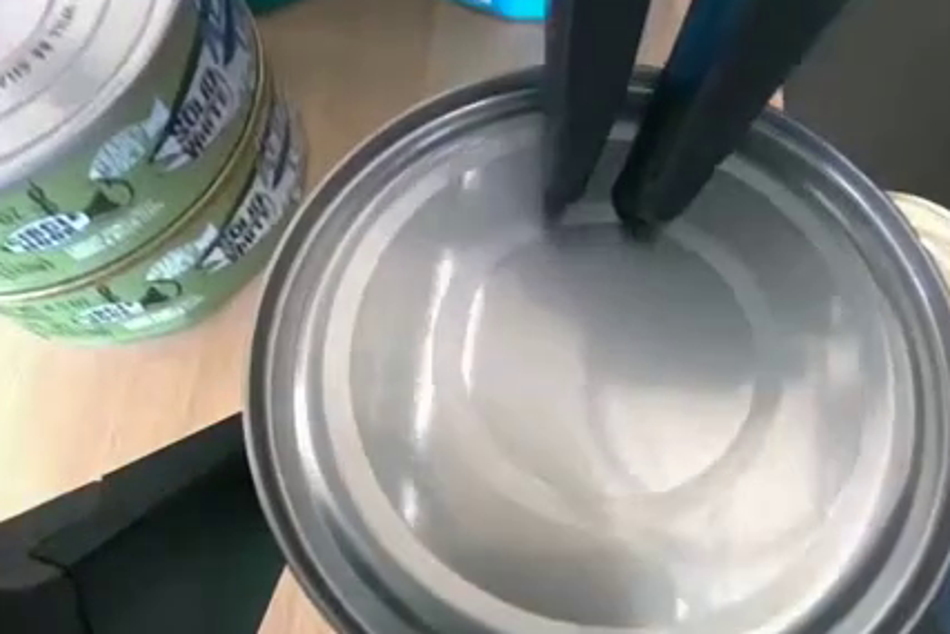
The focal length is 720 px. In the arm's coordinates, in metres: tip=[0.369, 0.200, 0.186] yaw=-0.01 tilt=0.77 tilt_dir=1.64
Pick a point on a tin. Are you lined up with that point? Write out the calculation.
Tin: at (610, 377)
Spot straight below the gripper: (593, 420)
Error right in the image ≈ 0.003 m
Error up in the image ≈ 0.003 m
Image right, in the arm's axes = (cos(yaw), sin(yaw)) = (cos(-0.01), sin(-0.01)) = (1.000, -0.010)
Image up, in the arm's axes = (-sin(yaw), cos(yaw)) = (0.010, 1.000)
Move = error right × image right + error up × image up = 0.003 × (1.000, -0.010) + 0.003 × (0.010, 1.000) = (0.003, 0.003) m
Goal = tip + move = (0.369, 0.200) + (0.003, 0.003) = (0.372, 0.203) m
Distance to move = √(0.003² + 0.003²) = 0.004 m
Lined up (within 0.02 m)? 0.004 < 0.02, so yes
